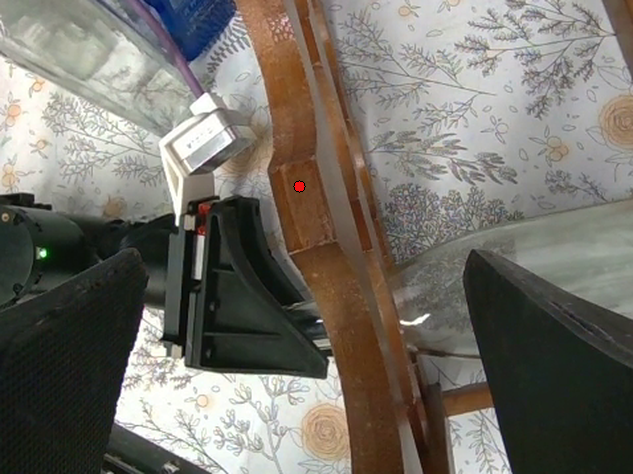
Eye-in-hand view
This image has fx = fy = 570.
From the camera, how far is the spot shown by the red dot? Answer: about 16.6 cm
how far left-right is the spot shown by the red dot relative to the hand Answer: left by 0.2 cm
